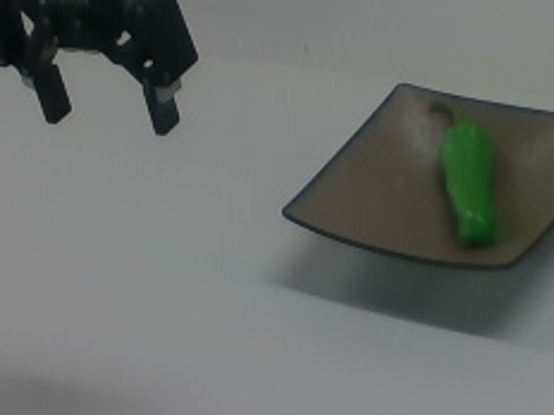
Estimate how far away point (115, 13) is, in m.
0.917
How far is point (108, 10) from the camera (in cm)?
91.7
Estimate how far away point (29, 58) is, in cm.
97.2
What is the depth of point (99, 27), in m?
0.926
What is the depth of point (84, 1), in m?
0.922
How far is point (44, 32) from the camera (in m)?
0.941
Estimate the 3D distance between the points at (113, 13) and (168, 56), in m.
0.044
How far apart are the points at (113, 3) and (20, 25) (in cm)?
10.4
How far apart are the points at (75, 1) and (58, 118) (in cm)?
11.1
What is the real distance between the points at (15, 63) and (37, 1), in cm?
6.7
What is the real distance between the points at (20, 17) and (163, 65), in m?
0.129
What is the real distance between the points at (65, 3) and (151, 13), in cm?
6.6
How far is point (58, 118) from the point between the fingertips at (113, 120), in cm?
4.4
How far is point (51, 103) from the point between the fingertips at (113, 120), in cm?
4.6
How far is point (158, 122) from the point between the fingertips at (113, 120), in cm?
5.1
